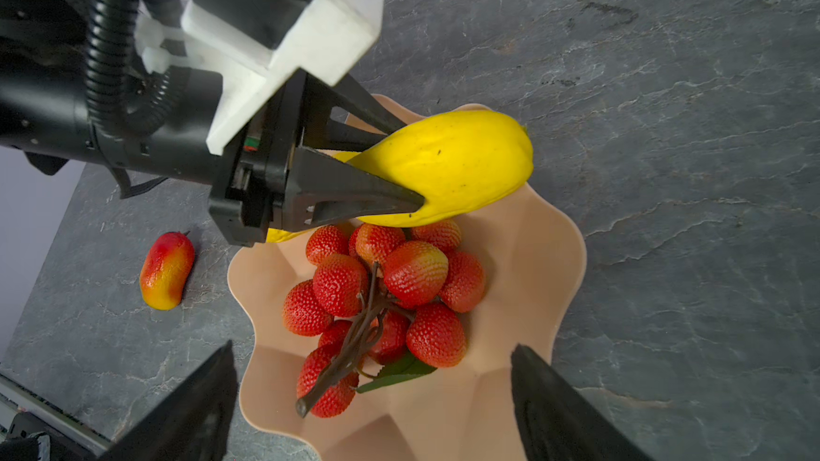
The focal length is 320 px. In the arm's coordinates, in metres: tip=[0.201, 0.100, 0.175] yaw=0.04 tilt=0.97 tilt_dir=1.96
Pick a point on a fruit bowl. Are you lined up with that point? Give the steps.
Fruit bowl: pixel (435, 424)
Going straight down, the gripper lands at: (458, 349)
Error right in the image: about -0.020 m
Error up in the image: about -0.039 m
Image right, in the arm's axes = (cos(yaw), sin(yaw)) = (cos(0.04), sin(0.04)) = (0.999, 0.040)
Image up, in the arm's axes = (-sin(yaw), cos(yaw)) = (-0.040, 0.999)
Move = error right * image right + error up * image up = -0.020 * (0.999, 0.040) + (-0.039) * (-0.040, 0.999) = (-0.018, -0.040) m
Target = tip + move = (0.201, 0.100) + (-0.018, -0.040) = (0.183, 0.060) m
Distance to move = sqrt((-0.018)^2 + (-0.040)^2) = 0.044 m
Lined up (within 0.02 m)? 0.044 >= 0.02, so no
